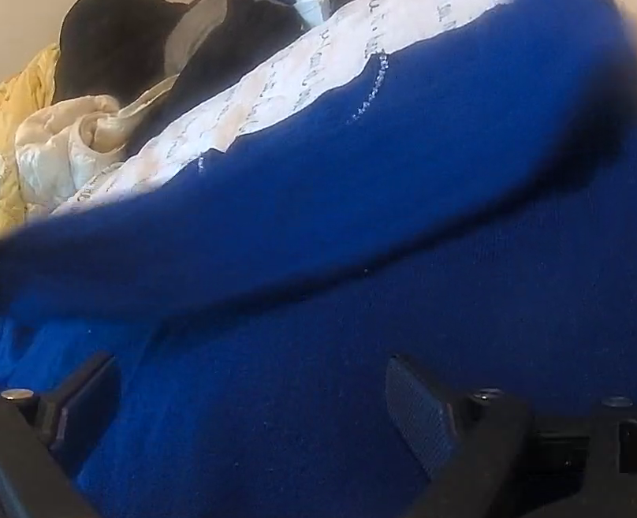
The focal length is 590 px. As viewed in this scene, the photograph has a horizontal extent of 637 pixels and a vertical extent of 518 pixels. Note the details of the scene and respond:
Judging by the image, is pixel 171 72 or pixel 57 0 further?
pixel 57 0

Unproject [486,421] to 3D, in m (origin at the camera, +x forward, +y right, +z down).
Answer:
(0.084, 0.026, 0.024)

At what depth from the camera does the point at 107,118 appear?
0.806 meters

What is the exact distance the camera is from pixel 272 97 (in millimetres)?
521

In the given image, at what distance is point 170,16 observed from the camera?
1.018m

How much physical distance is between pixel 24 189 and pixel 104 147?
16.9 centimetres

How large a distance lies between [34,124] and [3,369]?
556mm

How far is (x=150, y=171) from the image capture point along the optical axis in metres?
0.592

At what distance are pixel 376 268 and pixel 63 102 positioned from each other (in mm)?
812

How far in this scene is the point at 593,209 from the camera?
16.6 cm

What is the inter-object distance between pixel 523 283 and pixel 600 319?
0.031 m

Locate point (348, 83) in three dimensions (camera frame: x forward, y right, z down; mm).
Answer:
(386, 22, -118)

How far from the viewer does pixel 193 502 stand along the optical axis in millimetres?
170

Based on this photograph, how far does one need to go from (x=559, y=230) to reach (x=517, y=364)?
0.048m

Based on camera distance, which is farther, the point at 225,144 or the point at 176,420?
the point at 225,144

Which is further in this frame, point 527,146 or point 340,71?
point 340,71

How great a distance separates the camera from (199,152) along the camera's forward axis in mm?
528

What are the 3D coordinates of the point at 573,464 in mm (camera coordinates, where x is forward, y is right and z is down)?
(80, 39, 31)

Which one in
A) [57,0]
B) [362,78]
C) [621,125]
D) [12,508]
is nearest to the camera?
[12,508]

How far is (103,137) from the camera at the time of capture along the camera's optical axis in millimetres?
801

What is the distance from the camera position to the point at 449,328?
172mm

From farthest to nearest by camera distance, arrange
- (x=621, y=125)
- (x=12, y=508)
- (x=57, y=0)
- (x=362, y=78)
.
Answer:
(x=57, y=0) → (x=362, y=78) → (x=621, y=125) → (x=12, y=508)

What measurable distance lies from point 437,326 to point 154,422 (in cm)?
12.2
